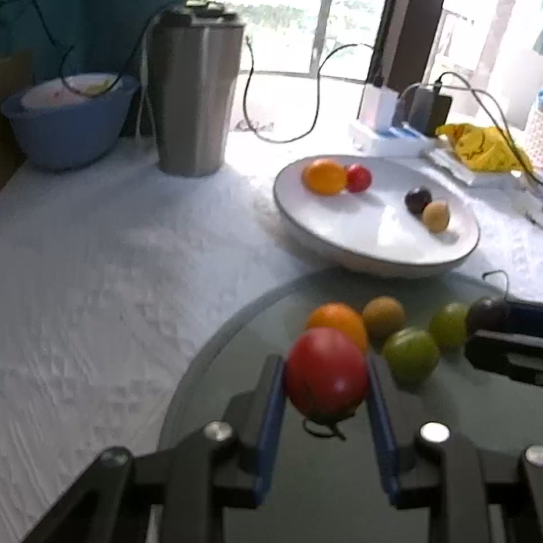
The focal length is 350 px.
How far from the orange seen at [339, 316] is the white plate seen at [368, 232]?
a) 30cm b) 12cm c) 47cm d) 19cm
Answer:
b)
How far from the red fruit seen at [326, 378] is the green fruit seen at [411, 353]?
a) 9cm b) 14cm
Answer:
a)
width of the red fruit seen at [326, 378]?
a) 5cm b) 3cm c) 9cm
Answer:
b)
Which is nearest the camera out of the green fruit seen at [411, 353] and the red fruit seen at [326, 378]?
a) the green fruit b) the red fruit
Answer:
b)
